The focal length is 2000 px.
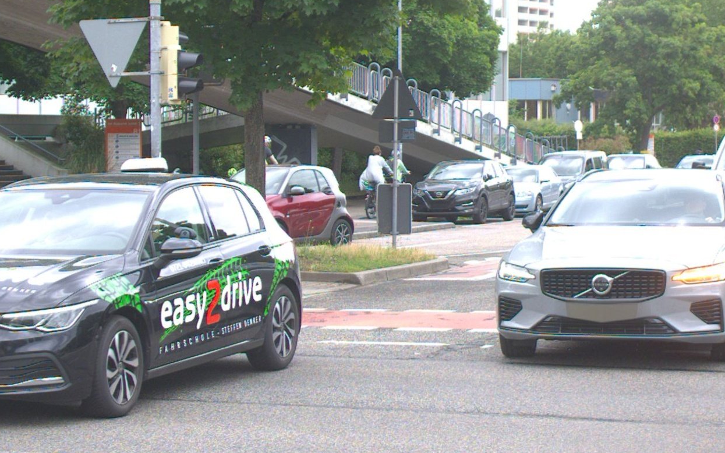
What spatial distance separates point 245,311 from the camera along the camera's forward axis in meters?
13.5

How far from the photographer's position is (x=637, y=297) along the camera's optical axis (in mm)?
14397

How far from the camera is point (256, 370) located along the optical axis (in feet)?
48.0

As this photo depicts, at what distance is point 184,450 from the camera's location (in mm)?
10863

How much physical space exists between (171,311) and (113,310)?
0.63 m

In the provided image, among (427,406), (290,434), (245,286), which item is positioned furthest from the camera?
(245,286)

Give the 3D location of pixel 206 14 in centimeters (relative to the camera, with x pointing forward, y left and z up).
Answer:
(2535, 199, 267)

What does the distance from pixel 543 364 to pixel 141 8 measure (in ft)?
39.4

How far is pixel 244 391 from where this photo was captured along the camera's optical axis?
528 inches

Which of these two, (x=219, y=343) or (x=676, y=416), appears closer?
(x=676, y=416)

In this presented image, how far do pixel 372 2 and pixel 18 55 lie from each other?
24968 millimetres

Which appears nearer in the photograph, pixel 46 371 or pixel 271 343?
pixel 46 371

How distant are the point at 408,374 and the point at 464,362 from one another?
44.0 inches

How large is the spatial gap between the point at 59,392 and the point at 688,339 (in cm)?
491

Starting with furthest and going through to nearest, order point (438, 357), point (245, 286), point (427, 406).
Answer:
point (438, 357) > point (245, 286) > point (427, 406)

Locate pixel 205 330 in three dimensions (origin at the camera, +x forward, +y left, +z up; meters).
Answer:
(12.90, 1.01, -0.67)

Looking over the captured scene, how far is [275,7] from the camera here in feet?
88.4

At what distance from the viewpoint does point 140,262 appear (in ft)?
40.6

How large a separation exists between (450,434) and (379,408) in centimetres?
117

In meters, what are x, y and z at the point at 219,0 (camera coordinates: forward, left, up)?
(23.91, 1.72, 2.69)

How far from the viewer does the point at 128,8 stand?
1015 inches

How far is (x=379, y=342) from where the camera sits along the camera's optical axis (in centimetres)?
1698
